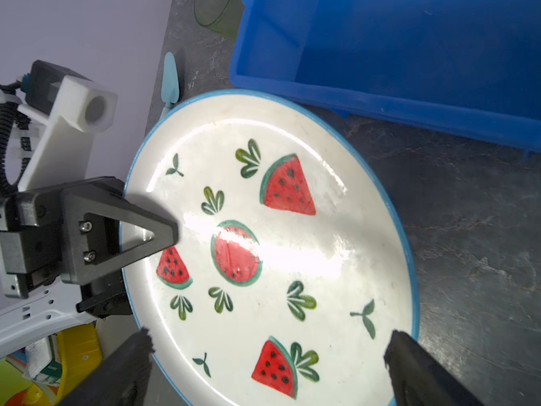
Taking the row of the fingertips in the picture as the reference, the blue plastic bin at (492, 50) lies above it.
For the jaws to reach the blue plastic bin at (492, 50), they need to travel 18.5 cm right, 8.4 cm up and 18.3 cm forward.
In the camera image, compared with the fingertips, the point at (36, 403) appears lower.
